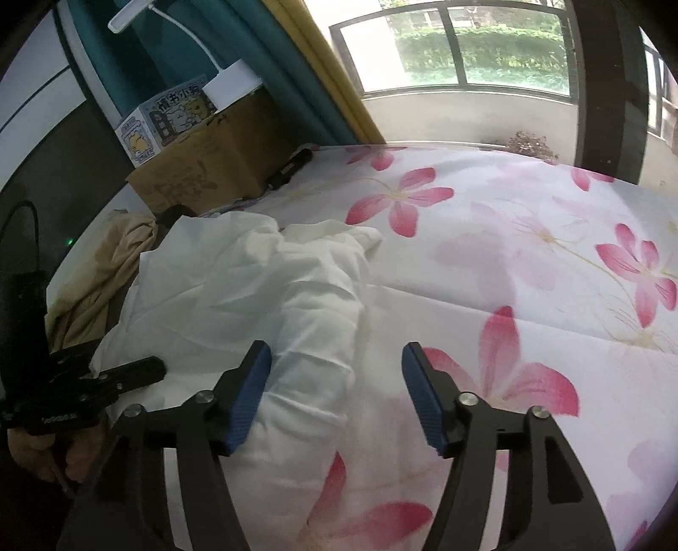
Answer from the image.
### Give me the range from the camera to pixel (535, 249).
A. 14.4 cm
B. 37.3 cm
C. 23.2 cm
A

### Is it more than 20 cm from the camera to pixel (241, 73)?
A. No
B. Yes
B

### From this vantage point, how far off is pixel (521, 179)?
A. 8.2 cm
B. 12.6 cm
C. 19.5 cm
C

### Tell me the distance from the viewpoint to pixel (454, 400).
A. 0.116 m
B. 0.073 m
B

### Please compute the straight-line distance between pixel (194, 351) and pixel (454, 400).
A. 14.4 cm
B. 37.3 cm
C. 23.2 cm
A

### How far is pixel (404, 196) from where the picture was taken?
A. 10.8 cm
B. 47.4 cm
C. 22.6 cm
C

